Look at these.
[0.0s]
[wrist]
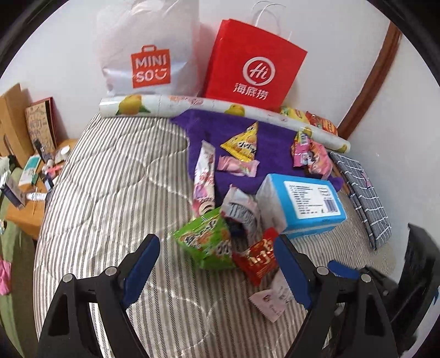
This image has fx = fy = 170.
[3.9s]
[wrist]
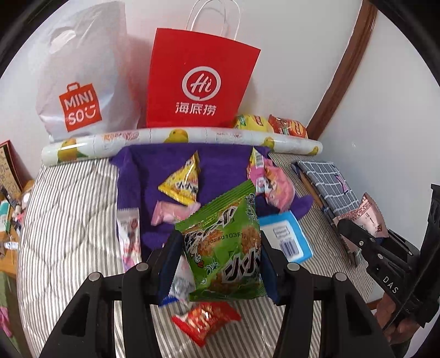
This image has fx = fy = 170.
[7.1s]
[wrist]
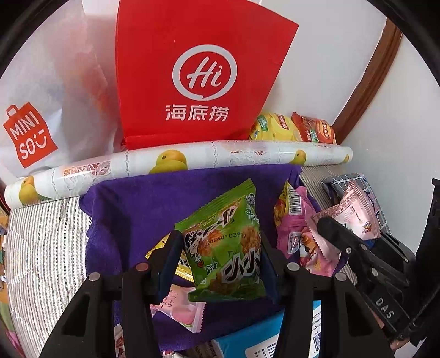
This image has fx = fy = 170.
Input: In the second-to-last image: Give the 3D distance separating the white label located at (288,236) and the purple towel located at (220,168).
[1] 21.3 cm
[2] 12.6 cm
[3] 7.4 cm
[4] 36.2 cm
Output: 1
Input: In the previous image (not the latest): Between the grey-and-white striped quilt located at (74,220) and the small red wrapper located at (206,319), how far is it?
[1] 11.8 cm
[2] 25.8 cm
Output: 2
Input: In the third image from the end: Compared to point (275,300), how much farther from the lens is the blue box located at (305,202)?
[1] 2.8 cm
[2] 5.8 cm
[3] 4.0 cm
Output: 2
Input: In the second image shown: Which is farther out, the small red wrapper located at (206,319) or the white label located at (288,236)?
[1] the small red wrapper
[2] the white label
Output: 2
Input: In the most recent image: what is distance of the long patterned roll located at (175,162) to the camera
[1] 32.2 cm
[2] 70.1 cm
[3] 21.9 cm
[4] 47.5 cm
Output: 3
